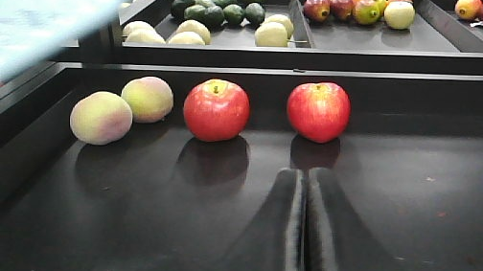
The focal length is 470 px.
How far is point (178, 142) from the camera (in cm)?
72.0
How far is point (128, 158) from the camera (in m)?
0.672
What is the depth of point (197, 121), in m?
0.687
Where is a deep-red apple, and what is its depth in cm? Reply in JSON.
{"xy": [318, 105], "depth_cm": 70.0}
